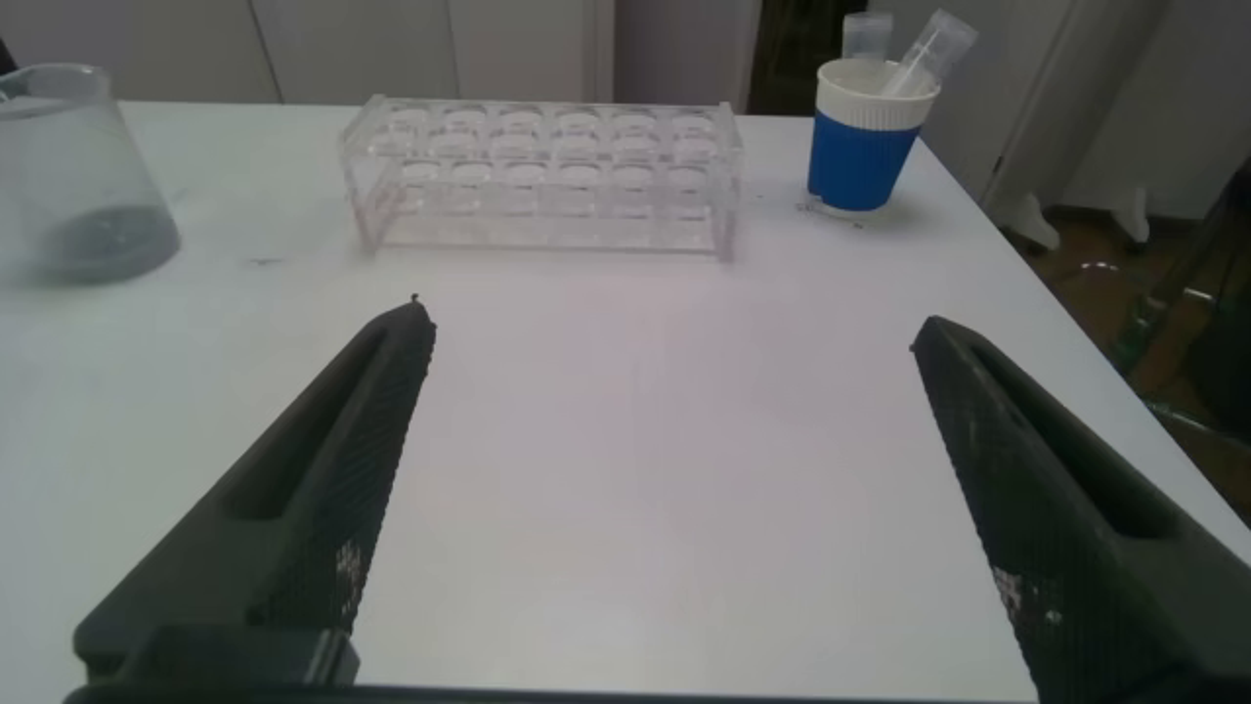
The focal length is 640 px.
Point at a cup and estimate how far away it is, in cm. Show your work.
Pixel: (866, 128)
Endpoints: (816, 117), (906, 160)
Size in the image = √((906 - 816)² + (160 - 117)²) = 100 px
True size ≈ 6.7 cm
Distance = focal length · true size / size in the image = 640 · 6.7 / 100 = 42.9 cm
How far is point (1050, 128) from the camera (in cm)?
153.6
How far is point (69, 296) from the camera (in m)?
0.373
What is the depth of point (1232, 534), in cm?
26.9
